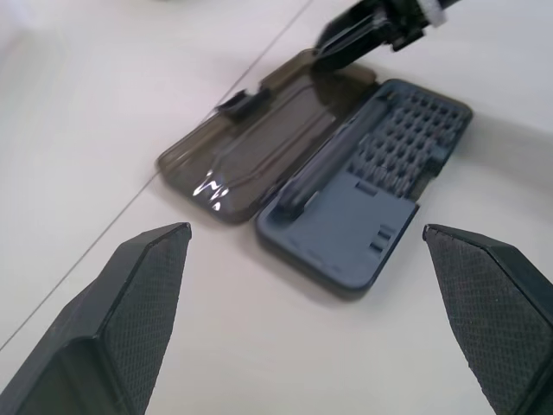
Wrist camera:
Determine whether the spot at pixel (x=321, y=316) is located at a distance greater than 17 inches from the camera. no
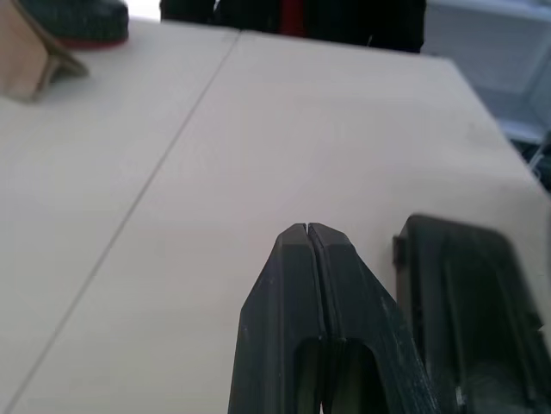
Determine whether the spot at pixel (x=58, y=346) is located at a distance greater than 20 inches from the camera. no
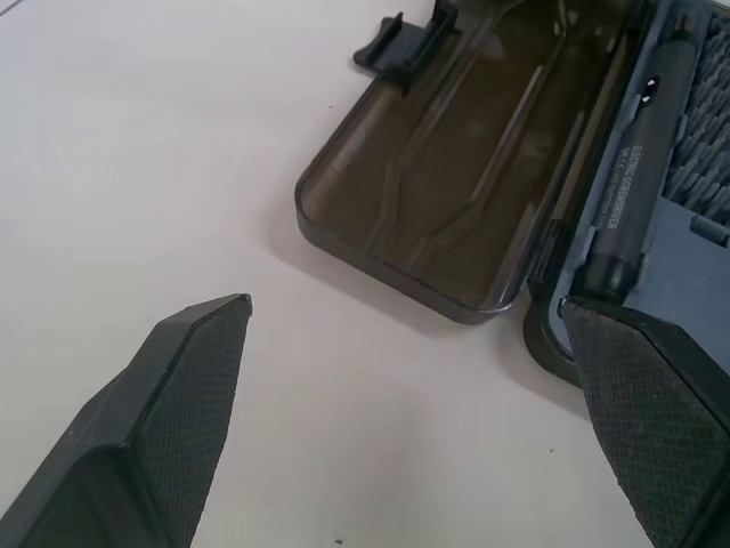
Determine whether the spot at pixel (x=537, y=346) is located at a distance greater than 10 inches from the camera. no
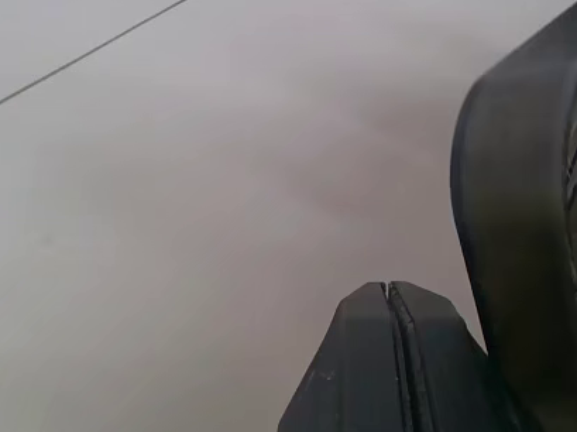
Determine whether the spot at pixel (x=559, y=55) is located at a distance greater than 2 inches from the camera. yes
